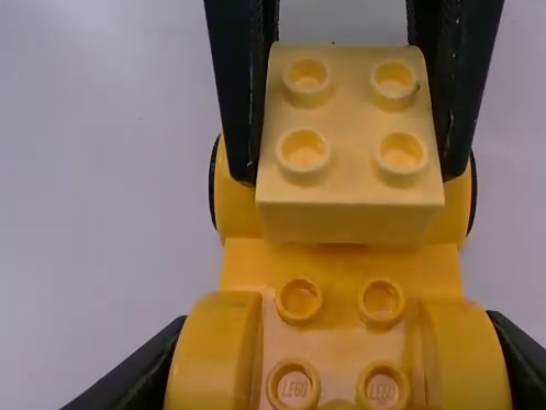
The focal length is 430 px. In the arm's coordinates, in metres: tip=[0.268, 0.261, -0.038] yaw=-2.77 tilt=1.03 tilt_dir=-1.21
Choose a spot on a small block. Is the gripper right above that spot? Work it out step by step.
Small block: pixel (348, 178)
Going straight down, the gripper lands at: (339, 340)
Offset right in the image ≈ 0.001 m
Offset up in the image ≈ 0.019 m
Image right, in the arm's axes = (cos(yaw), sin(yaw)) = (cos(-2.77), sin(-2.77)) = (-0.932, -0.363)
Image up, in the arm's axes = (-sin(yaw), cos(yaw)) = (0.363, -0.932)
Move = offset right × image right + offset up × image up = 0.001 × (-0.932, -0.363) + 0.019 × (0.363, -0.932) = (0.006, -0.018) m
Goal = tip + move = (0.268, 0.261) + (0.006, -0.018) = (0.274, 0.243) m
Length of the move = √(0.006² + (-0.018)²) = 0.019 m
Lined up (within 0.02 m)? 0.019 < 0.02, so yes
